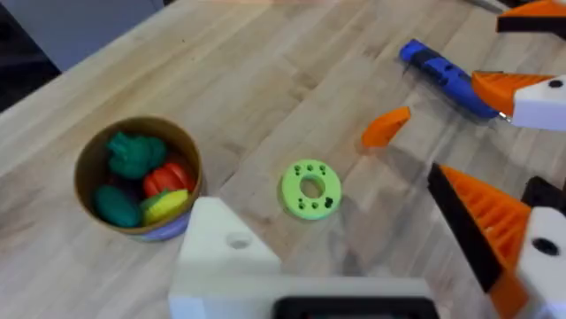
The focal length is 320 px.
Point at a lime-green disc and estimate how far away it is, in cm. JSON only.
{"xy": [309, 208], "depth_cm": 45.3}
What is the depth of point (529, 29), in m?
0.349
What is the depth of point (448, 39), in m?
0.669
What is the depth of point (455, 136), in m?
0.565
